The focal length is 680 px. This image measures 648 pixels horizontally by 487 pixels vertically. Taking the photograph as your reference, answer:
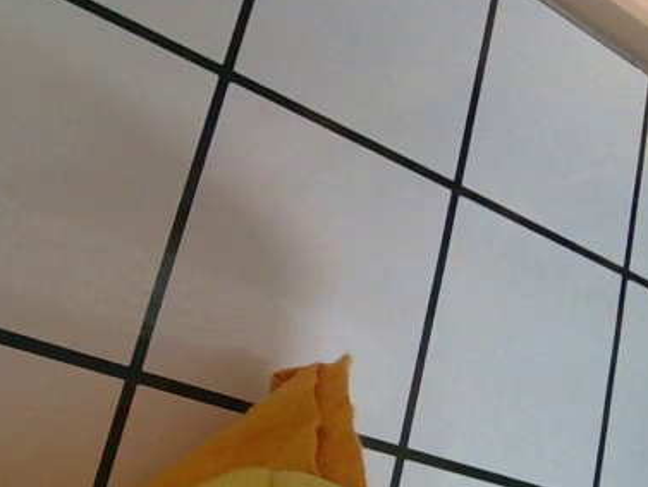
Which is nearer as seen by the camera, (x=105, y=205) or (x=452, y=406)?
(x=105, y=205)

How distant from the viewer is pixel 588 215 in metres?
0.302

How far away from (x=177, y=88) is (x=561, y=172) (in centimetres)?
17.0

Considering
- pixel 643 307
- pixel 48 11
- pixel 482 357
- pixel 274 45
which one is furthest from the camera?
pixel 643 307

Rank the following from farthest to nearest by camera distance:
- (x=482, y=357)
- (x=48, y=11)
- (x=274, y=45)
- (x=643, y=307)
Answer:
(x=643, y=307)
(x=482, y=357)
(x=274, y=45)
(x=48, y=11)

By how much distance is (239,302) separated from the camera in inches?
8.33

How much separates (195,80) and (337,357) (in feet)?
0.332

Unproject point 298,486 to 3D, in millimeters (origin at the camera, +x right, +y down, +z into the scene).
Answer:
(-3, 31, 85)

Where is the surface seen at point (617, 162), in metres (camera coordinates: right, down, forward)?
(0.130, -0.036, 0.317)

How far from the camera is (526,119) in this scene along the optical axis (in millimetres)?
289

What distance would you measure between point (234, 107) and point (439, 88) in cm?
8.8

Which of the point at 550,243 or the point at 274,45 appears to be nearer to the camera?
the point at 274,45

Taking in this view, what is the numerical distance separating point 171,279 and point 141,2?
0.086 meters

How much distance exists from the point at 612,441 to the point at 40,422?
0.759 feet

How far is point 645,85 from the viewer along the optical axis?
33.4 cm

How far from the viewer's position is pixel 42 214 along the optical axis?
18.3 cm

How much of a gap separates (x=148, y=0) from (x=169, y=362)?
0.111m

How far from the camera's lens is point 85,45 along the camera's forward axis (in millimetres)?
195

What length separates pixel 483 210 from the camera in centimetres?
27.1

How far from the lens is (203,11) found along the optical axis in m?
0.217

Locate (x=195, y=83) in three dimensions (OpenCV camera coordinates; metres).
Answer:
(-0.041, -0.050, 0.213)

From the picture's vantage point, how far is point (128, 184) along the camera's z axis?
0.647 ft

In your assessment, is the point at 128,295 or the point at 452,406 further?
the point at 452,406
